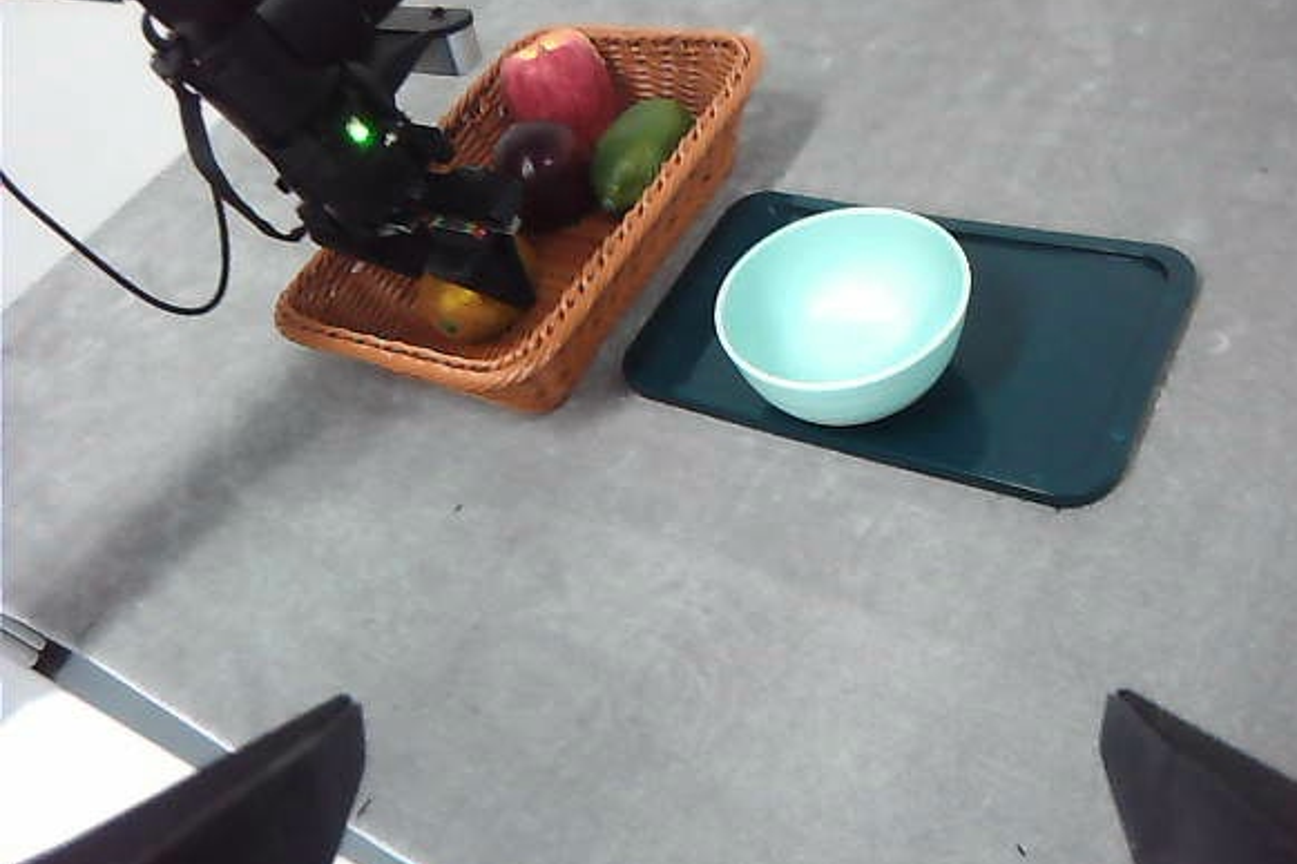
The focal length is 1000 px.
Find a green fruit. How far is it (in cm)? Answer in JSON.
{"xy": [639, 152], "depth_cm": 58.0}
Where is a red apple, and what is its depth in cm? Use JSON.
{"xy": [561, 81], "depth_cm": 62.0}
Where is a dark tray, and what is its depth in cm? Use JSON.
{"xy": [1070, 378], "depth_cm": 48.0}
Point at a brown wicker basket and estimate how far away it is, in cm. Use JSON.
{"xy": [585, 286], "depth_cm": 51.6}
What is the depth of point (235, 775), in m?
0.100
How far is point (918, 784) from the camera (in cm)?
38.7
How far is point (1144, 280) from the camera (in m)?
0.504
